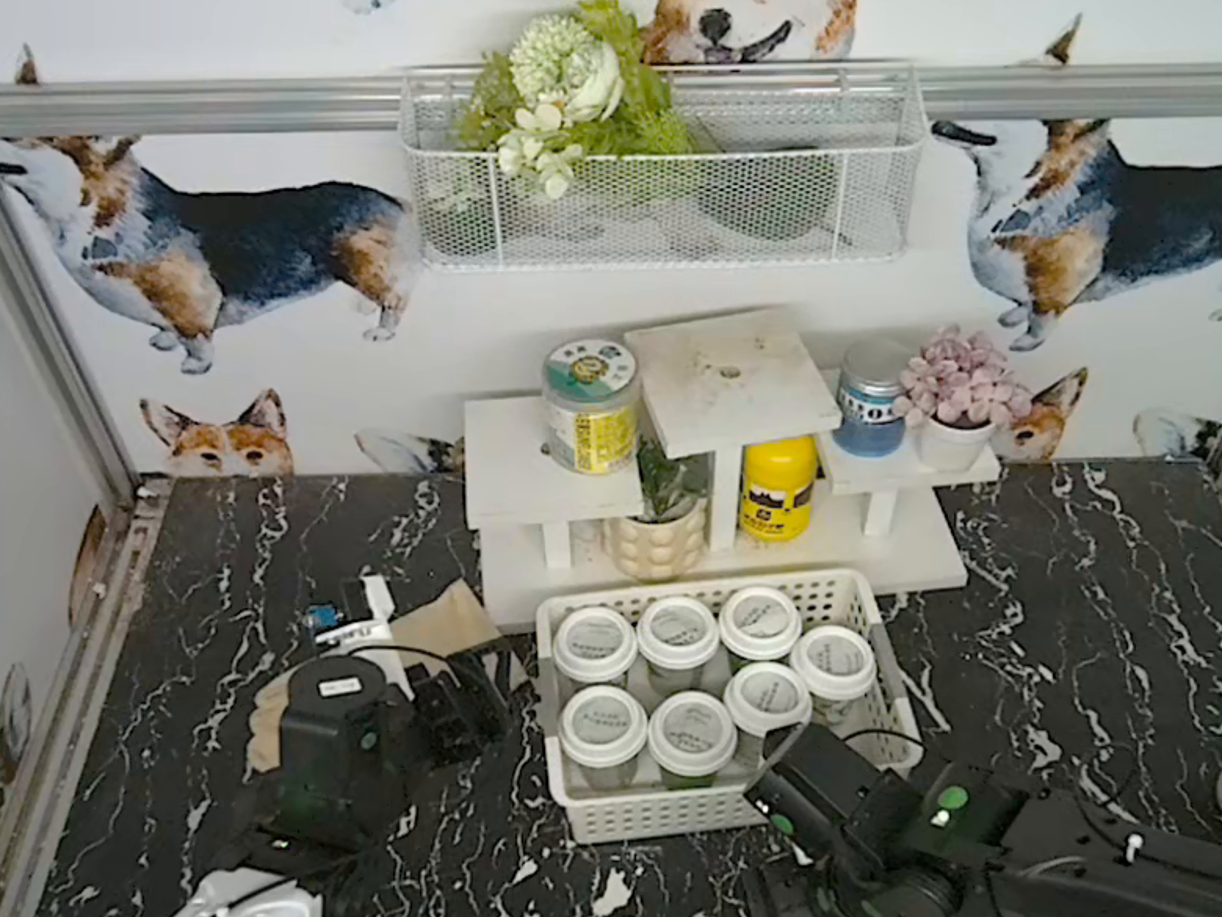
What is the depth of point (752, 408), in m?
0.981
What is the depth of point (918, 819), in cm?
61.7
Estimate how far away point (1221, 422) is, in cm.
125.0
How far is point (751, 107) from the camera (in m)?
0.932
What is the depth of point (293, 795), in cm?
67.7
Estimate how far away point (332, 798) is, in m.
0.669
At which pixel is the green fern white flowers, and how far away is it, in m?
(585, 86), 0.787 m
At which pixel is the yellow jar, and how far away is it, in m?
(779, 474), 1.084 m
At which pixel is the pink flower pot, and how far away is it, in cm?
(954, 391), 94.3 cm
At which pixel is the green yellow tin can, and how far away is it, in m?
(592, 384), 0.964 m
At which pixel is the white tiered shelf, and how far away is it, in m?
(741, 477), 1.086 m
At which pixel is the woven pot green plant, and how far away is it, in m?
(665, 536), 1.079 m
